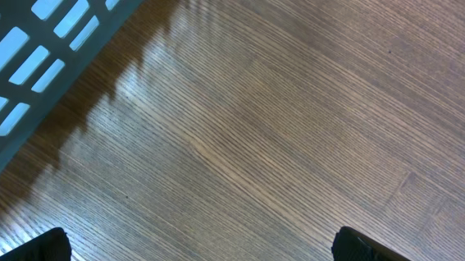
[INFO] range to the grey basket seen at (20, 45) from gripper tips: 13.4 cm
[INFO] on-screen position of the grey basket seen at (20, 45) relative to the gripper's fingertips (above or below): above
